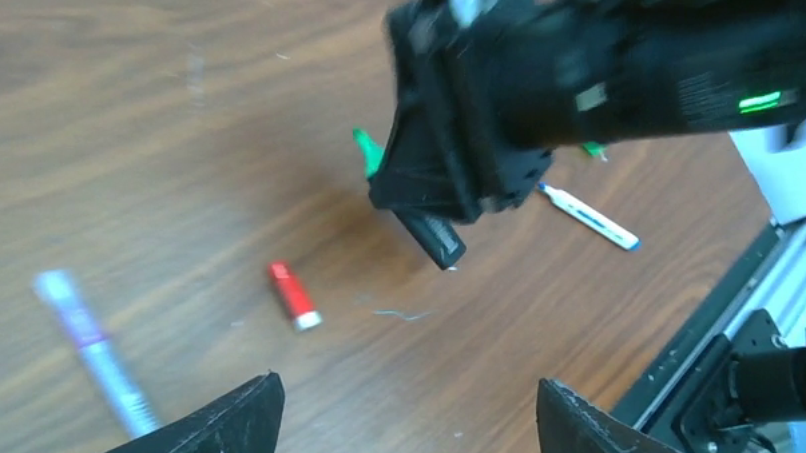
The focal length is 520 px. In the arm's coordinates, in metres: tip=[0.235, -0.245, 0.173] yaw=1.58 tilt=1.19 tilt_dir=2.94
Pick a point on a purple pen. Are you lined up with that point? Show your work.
Purple pen: at (55, 286)
Going straight down, the gripper lands at: (281, 423)
Error right in the picture ≈ -0.111 m
Error up in the picture ≈ 0.057 m
Picture right, in the arm's axes = (cos(yaw), sin(yaw)) = (cos(1.58), sin(1.58)) = (-0.009, 1.000)
Picture up, in the arm's axes = (-sin(yaw), cos(yaw)) = (-1.000, -0.009)
Move = error right × picture right + error up × picture up = -0.111 × (-0.009, 1.000) + 0.057 × (-1.000, -0.009) = (-0.056, -0.112) m
Goal = tip + move = (0.235, -0.245) + (-0.056, -0.112) = (0.179, -0.357) m
Length of the move = √((-0.056)² + (-0.112)²) = 0.125 m
Lined up (within 0.02 m)? 0.125 ≥ 0.02, so no
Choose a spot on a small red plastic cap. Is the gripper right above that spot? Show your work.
Small red plastic cap: at (296, 298)
Going straight down, the gripper lands at: (281, 423)
Error right in the picture ≈ 0.000 m
Error up in the picture ≈ 0.067 m
Picture right, in the arm's axes = (cos(yaw), sin(yaw)) = (cos(1.58), sin(1.58)) = (-0.009, 1.000)
Picture up, in the arm's axes = (-sin(yaw), cos(yaw)) = (-1.000, -0.009)
Move = error right × picture right + error up × picture up = 0.000 × (-0.009, 1.000) + 0.067 × (-1.000, -0.009) = (-0.067, -0.001) m
Goal = tip + move = (0.235, -0.245) + (-0.067, -0.001) = (0.168, -0.246) m
Length of the move = √((-0.067)² + (-0.001)²) = 0.067 m
Lined up (within 0.02 m)? 0.067 ≥ 0.02, so no
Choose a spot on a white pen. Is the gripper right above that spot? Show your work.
White pen: at (563, 199)
Going straight down, the gripper lands at: (281, 423)
Error right in the picture ≈ 0.207 m
Error up in the picture ≈ 0.183 m
Picture right, in the arm's axes = (cos(yaw), sin(yaw)) = (cos(1.58), sin(1.58)) = (-0.009, 1.000)
Picture up, in the arm's axes = (-sin(yaw), cos(yaw)) = (-1.000, -0.009)
Move = error right × picture right + error up × picture up = 0.207 × (-0.009, 1.000) + 0.183 × (-1.000, -0.009) = (-0.185, 0.205) m
Goal = tip + move = (0.235, -0.245) + (-0.185, 0.205) = (0.050, -0.040) m
Length of the move = √((-0.185)² + 0.205²) = 0.276 m
Lined up (within 0.02 m)? 0.276 ≥ 0.02, so no
